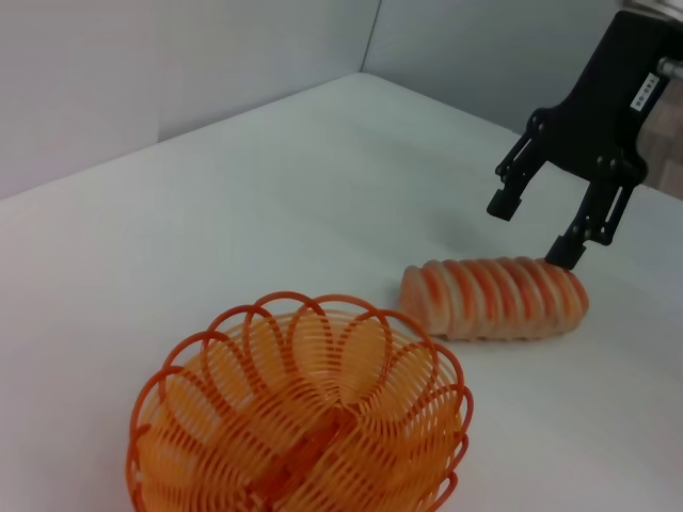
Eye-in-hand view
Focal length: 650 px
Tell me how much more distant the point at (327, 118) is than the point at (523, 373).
Around 10.6 inches
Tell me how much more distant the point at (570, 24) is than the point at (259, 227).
Around 10.4 inches
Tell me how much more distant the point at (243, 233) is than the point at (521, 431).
Around 3.8 inches
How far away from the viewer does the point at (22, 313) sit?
Around 13.6 inches
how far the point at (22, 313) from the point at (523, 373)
Around 11.4 inches
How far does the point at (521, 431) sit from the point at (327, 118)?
Around 16.0 inches
